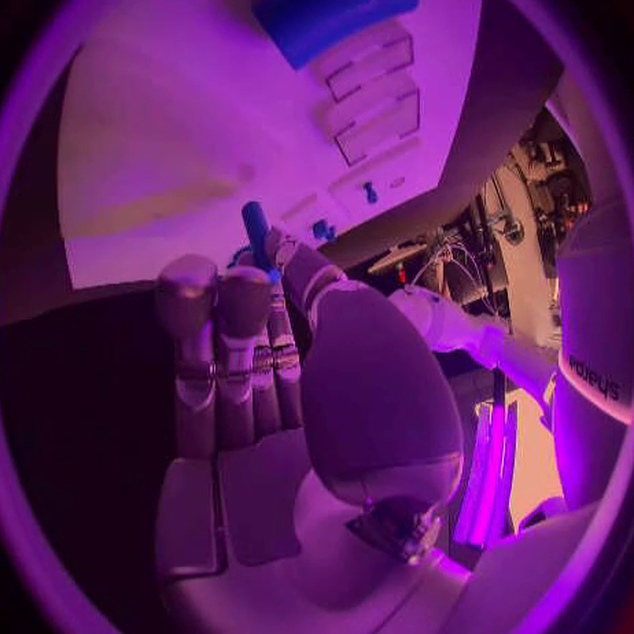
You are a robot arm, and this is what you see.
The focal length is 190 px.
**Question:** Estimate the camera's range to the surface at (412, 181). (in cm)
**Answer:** The depth is 22.9cm.

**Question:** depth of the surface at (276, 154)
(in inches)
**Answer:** 4.9in, roughly.

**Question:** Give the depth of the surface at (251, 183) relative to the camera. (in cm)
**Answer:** Its depth is about 14.1cm.

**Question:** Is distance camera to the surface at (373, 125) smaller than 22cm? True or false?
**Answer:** True

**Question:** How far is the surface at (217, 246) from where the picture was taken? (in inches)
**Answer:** 8.2in or so.

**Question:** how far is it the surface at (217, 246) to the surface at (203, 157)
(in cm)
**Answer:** I'd say 12.5cm.

